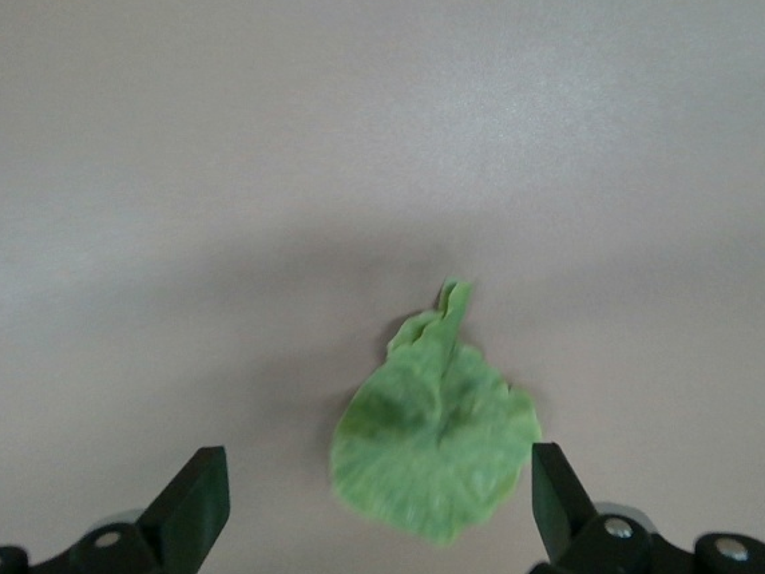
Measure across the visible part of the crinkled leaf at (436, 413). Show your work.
True size ≈ 9.9 cm
Edges: (374, 372), (520, 468)
Apparent size = √((520 − 374)² + (468 − 372)²) = 175 px
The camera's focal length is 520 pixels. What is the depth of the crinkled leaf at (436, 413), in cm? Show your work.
Distance from the camera = focal length × true size ÷ apparent size = 520 × 9.9 ÷ 175 = 29.4 cm
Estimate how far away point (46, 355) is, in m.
0.286
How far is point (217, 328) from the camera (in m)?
0.283
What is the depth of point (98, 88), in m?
0.263
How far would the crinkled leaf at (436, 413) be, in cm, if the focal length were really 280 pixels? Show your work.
Distance from the camera = focal length × true size ÷ apparent size = 280 × 9.9 ÷ 175 = 15.8 cm
